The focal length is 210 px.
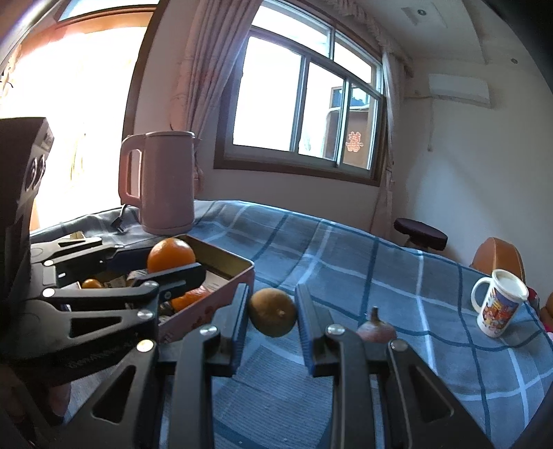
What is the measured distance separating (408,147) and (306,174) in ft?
5.155

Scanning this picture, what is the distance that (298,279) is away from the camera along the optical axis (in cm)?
32.1

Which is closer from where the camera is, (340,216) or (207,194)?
(207,194)

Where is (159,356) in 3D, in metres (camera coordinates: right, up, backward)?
(-0.042, -0.046, -0.063)

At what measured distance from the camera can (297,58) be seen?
47.28 inches

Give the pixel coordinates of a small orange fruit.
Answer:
[92,284]

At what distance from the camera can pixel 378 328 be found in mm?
177

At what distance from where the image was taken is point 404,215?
2178 millimetres

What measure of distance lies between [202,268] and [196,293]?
83 millimetres

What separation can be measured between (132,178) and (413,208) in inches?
105.52

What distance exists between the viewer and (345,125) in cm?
163.6

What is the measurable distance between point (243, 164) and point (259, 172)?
131mm

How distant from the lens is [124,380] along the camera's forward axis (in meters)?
0.046

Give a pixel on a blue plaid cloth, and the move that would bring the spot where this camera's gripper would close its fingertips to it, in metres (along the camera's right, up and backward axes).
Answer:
(346, 263), offset (0.137, -0.012, -0.237)

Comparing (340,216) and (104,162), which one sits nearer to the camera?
(104,162)

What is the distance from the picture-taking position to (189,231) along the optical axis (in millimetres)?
468

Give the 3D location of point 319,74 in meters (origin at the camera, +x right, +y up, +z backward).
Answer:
(0.420, 1.365, -1.359)

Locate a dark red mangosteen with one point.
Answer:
[377, 330]

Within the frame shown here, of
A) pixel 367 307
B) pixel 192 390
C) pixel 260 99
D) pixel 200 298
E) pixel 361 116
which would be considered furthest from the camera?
pixel 361 116

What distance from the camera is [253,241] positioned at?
0.426 m

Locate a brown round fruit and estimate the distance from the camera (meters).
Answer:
[273,313], 0.099 meters
